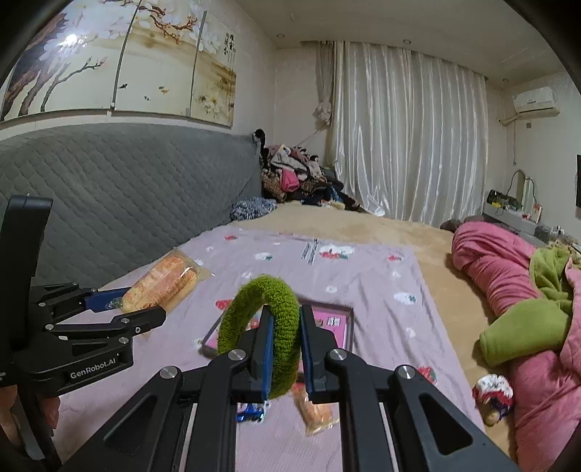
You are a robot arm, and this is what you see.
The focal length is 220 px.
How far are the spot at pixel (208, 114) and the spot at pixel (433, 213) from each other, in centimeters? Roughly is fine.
Approximately 271 centimeters
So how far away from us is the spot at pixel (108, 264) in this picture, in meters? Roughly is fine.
Approximately 0.61 meters
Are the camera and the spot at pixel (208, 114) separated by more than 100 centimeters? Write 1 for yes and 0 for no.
1
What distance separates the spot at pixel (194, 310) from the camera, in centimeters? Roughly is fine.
Approximately 55 centimeters
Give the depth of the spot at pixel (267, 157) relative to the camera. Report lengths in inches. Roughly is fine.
Approximately 84 inches
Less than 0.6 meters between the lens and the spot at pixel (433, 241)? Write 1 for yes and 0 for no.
0
